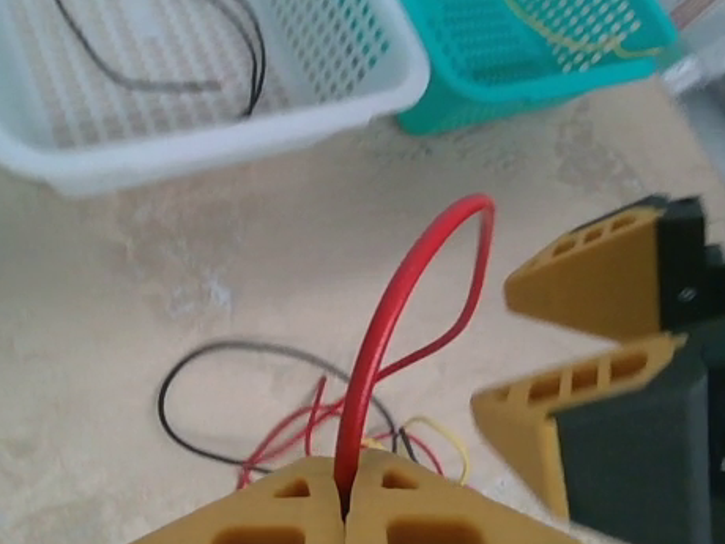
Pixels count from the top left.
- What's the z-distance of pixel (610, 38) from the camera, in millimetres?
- 554 millimetres
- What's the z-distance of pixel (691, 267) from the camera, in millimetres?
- 225 millimetres
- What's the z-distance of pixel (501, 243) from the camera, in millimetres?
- 502 millimetres
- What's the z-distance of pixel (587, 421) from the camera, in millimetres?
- 155 millimetres
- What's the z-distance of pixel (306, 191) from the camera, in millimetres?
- 447 millimetres
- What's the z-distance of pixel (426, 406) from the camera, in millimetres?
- 421 millimetres
